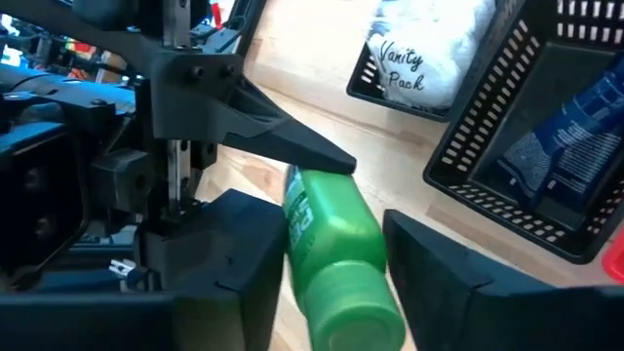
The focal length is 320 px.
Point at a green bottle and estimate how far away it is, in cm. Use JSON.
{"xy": [336, 248], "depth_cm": 8.5}
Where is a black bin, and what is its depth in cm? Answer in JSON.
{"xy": [556, 39], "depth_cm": 24.3}
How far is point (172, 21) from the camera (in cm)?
12.6
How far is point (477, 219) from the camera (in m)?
0.267
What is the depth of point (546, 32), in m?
0.240
